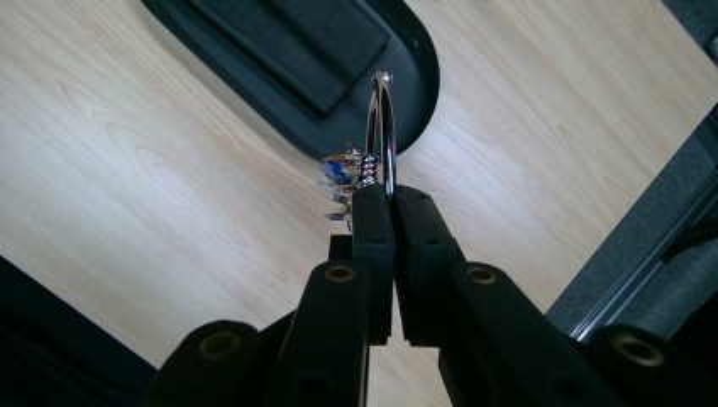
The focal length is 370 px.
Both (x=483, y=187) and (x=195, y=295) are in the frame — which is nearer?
(x=195, y=295)

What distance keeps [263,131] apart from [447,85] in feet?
0.592

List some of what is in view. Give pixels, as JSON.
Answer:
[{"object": "charms", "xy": [341, 182]}, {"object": "ring", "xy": [381, 128]}]

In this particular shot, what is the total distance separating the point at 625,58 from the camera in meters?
0.383

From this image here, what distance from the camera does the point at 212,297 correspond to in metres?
0.332

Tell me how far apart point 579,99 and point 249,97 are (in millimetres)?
330

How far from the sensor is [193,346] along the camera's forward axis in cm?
5.6

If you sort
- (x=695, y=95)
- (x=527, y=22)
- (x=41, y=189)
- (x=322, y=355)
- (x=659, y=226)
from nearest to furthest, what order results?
(x=322, y=355) < (x=41, y=189) < (x=527, y=22) < (x=695, y=95) < (x=659, y=226)

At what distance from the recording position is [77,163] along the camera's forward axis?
30.9cm

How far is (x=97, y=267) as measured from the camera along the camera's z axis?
0.316 m

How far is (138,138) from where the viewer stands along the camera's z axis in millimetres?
315

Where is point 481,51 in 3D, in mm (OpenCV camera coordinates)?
(121, -148, 359)

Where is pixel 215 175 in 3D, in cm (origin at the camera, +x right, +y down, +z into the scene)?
(-12.7, -2.5, 32.7)

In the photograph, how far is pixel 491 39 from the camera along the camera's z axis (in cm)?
36.0

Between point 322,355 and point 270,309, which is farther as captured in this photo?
point 270,309

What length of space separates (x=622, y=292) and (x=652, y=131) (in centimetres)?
105.6

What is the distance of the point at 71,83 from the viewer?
30.5 centimetres

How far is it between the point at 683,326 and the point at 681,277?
174 mm
